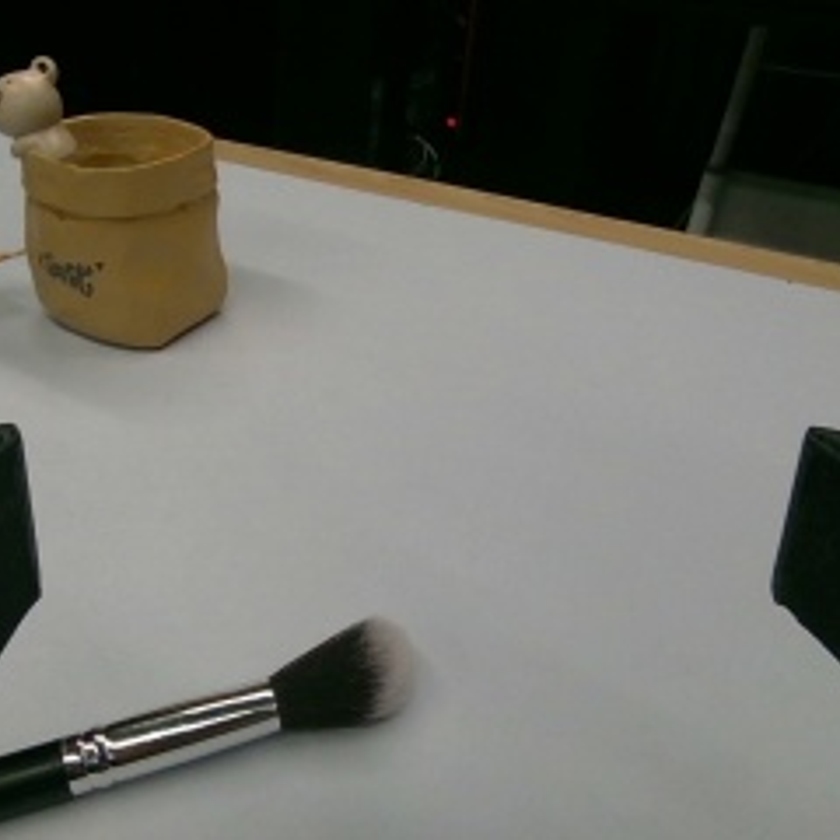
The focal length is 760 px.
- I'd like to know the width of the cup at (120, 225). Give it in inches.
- My estimate is 3.0 in.
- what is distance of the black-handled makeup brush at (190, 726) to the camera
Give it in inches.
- The black-handled makeup brush at (190, 726) sits about 6.4 in away.
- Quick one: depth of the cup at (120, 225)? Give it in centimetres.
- 28.3 cm.
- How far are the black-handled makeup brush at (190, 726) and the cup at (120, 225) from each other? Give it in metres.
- Approximately 0.190 m.
